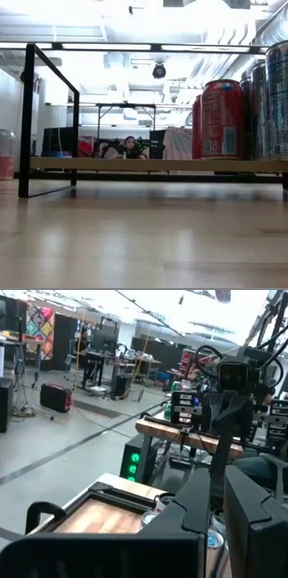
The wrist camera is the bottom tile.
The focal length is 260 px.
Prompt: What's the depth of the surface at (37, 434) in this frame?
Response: The camera is 3.66 meters from the surface at (37, 434).

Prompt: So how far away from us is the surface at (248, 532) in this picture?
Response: Estimated at 0.07 meters.

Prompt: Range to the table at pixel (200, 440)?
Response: That's 1.77 meters.

